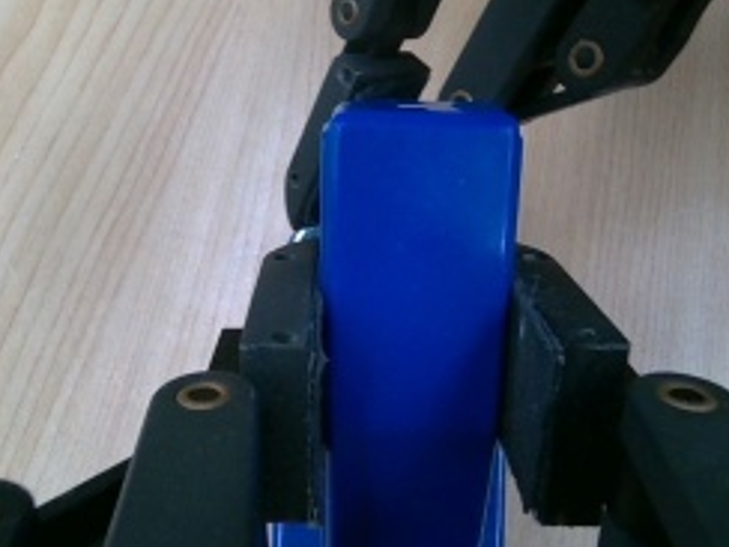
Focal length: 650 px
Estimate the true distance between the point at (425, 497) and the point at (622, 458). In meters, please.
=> 0.024 meters
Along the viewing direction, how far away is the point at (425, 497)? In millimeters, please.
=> 81 millimeters
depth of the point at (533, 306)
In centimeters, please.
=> 7.5 centimeters
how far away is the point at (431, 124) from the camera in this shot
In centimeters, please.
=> 7.2 centimeters
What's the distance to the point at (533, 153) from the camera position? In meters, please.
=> 0.191 meters
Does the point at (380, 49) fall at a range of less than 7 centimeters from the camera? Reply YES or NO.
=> NO
